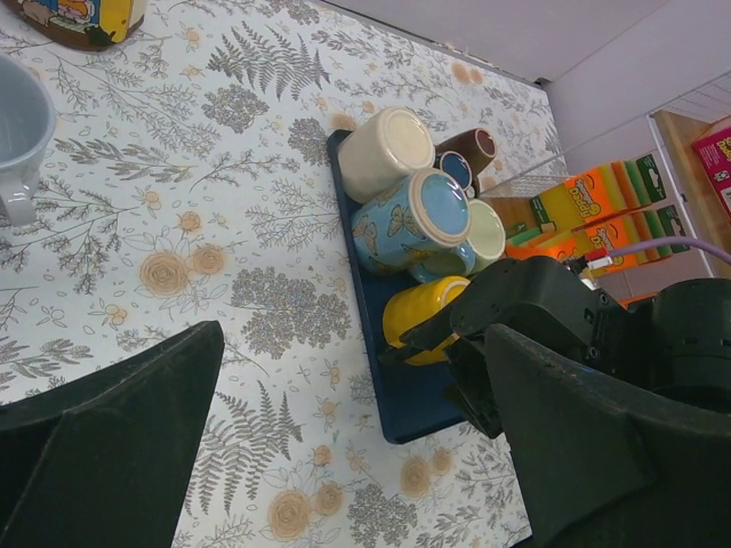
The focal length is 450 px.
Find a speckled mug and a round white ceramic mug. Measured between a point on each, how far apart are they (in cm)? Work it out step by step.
Speckled mug: at (417, 219), depth ≈ 41.9 cm
Round white ceramic mug: at (392, 145), depth ≈ 46.0 cm
Difference across the image ≈ 8.4 cm
Depth difference = 46.0 − 41.9 = 4.1 cm
Distance = √(difference across the image² + depth difference²) = √(8.4² + 4.1²) = 9.3 cm
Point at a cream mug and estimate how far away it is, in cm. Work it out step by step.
Pixel: (26, 107)
Edges: (27, 70), (27, 223)
Size in the image = 223 − 70 = 153 px
Real size ≈ 9.7 cm
Depth = focal length × real size / size in the image = 450 × 9.7 / 153 = 28.5 cm
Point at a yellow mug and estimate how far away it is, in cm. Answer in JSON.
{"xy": [415, 305], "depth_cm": 46.6}
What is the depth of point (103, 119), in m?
0.39
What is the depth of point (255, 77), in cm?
49.6
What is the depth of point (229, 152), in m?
0.45
